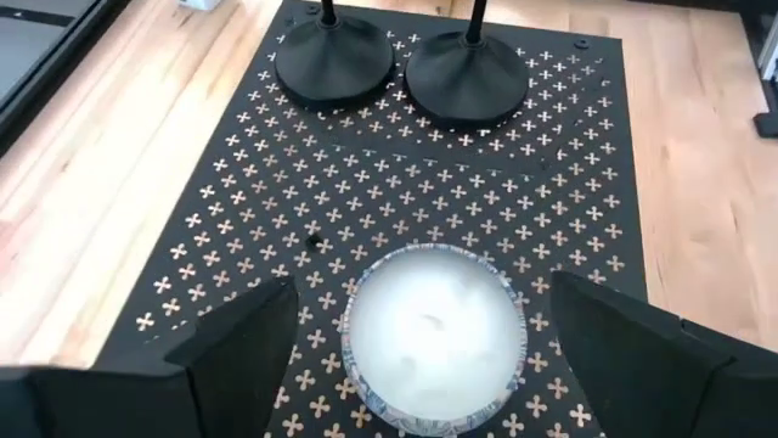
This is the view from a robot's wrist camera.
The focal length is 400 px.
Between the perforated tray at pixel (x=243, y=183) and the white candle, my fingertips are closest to the white candle.
